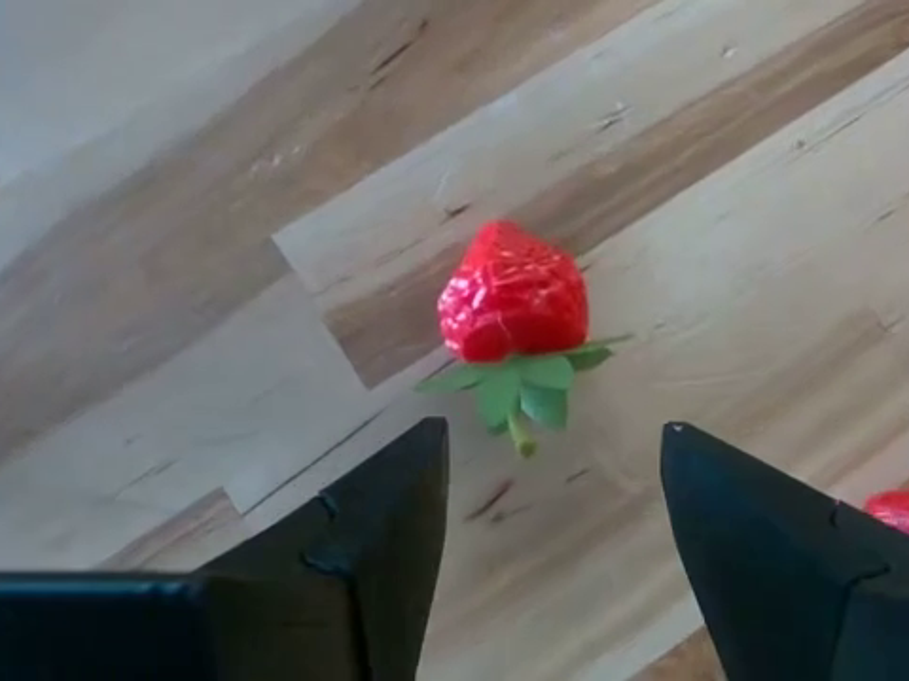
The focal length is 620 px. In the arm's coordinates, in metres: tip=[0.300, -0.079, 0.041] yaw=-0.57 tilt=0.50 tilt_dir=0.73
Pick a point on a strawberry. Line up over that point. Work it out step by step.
Strawberry: at (514, 296)
Going straight down, the gripper lands at: (517, 445)
Error right in the image ≈ -0.006 m
Error up in the image ≈ 0.030 m
Image right, in the arm's axes = (cos(yaw), sin(yaw)) = (cos(-0.57), sin(-0.57)) = (0.842, -0.540)
Image up, in the arm's axes = (-sin(yaw), cos(yaw)) = (0.540, 0.842)
Move = error right × image right + error up × image up = -0.006 × (0.842, -0.540) + 0.030 × (0.540, 0.842) = (0.011, 0.028) m
New position = tip + move = (0.300, -0.079) + (0.011, 0.028) = (0.311, -0.051) m
Distance to move = √(0.011² + 0.028²) = 0.030 m
Already lined up (within 0.02 m)? 0.030 ≥ 0.02, so no
